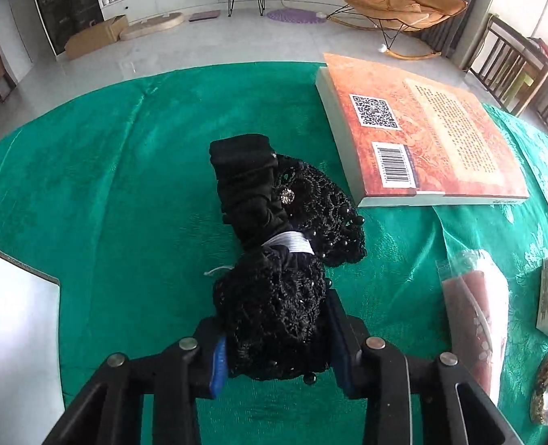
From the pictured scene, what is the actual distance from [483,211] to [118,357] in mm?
251

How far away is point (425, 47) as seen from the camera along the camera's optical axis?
151.3 cm

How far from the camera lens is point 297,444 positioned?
3.51 inches

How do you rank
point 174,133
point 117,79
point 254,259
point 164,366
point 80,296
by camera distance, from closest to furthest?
point 164,366 < point 254,259 < point 80,296 < point 174,133 < point 117,79

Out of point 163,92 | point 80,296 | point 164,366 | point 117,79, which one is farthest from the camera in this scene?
point 117,79

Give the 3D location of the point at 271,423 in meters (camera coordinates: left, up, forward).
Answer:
(0.002, -0.101, 0.095)

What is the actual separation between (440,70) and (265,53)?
1.338m

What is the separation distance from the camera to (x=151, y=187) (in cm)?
15.3

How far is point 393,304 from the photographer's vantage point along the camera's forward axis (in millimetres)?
124

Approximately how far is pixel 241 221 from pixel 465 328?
134mm

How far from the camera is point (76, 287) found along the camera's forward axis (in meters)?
0.120

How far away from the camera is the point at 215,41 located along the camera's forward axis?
132.5 centimetres

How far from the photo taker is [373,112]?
0.153m

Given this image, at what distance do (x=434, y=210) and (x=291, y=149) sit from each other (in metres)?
0.111

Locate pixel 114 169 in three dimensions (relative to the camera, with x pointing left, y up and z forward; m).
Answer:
(0.122, 0.042, 0.159)

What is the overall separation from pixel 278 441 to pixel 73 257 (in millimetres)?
169

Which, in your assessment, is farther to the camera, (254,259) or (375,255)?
(375,255)

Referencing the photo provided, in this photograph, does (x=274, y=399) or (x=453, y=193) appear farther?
(x=453, y=193)

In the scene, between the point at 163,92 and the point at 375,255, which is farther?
the point at 163,92

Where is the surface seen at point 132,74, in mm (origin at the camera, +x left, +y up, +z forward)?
(902, 948, 1188)

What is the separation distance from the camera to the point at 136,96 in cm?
19.9

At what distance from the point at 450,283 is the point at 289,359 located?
4.25 inches

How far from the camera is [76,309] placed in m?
0.114
